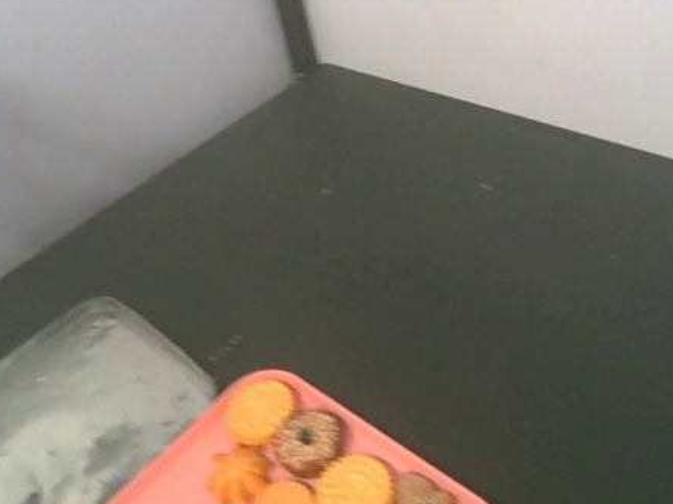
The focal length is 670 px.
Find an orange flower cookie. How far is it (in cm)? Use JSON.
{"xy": [357, 487], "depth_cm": 39.5}
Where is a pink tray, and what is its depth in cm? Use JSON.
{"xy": [162, 500], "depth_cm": 42.3}
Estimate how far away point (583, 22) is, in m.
0.600
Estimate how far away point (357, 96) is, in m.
0.792
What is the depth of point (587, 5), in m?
0.586
